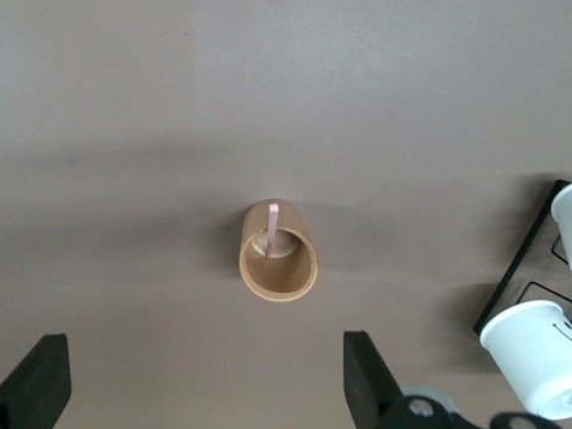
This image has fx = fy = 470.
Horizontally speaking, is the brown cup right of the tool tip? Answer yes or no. Yes.
